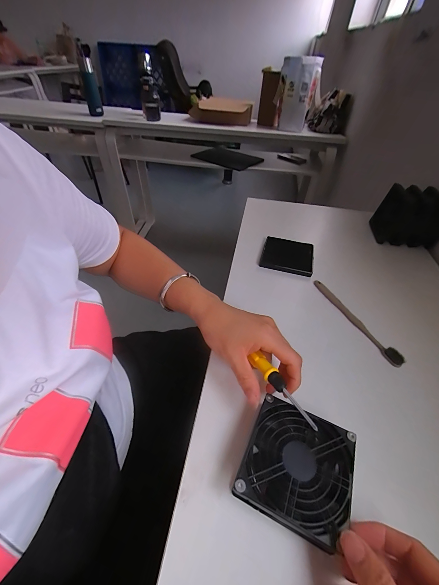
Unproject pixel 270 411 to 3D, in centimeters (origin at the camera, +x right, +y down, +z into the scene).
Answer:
(5.3, 12.3, 26.0)

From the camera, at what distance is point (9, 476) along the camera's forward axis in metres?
0.18

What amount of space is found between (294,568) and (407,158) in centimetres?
137.4

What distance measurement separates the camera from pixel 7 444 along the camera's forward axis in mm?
194

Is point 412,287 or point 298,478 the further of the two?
point 412,287

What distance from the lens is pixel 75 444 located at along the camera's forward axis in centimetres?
24.2

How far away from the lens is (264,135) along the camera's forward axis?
1314 millimetres

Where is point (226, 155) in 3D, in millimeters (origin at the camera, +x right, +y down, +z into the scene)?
(43, -806, 1475)

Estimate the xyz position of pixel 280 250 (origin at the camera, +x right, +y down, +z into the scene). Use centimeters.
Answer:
(12.5, -8.7, 51.7)

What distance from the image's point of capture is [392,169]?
3.876 ft

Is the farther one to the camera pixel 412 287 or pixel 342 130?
pixel 342 130

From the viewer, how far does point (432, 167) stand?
1.01m

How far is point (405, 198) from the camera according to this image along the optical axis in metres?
0.53

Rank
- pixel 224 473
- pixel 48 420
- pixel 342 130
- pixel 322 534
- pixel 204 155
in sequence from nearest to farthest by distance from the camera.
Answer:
pixel 322 534 → pixel 48 420 → pixel 224 473 → pixel 342 130 → pixel 204 155

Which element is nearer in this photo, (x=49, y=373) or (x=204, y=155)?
(x=49, y=373)

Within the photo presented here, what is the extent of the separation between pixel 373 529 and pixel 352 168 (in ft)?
4.74

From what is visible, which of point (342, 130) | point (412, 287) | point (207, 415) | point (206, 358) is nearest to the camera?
point (207, 415)

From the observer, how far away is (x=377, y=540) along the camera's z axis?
7.81 inches

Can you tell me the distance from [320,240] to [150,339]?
50.2 cm

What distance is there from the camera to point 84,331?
0.28 m

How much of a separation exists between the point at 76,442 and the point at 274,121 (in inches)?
59.75

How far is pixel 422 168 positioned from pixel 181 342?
3.973ft

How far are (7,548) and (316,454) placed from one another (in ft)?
0.80
